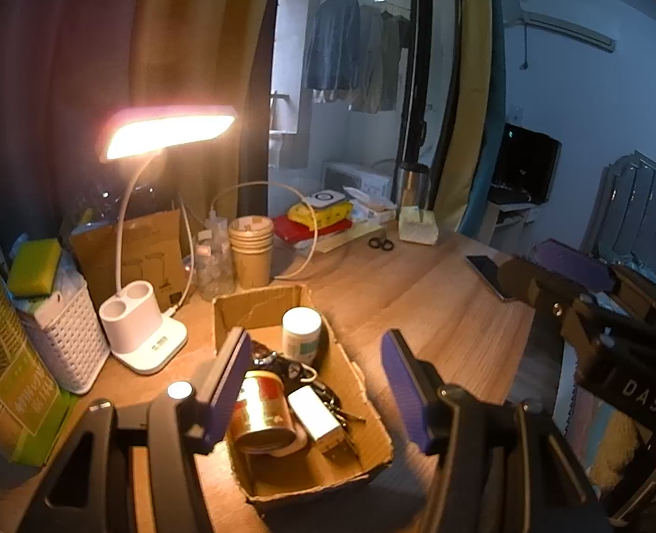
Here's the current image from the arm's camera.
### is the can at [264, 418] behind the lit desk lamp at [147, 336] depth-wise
No

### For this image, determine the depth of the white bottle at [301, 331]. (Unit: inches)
About 11.8in.

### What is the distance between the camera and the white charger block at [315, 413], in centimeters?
Roughly 24.3cm.

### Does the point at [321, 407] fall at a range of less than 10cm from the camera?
No

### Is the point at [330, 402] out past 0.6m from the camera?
No

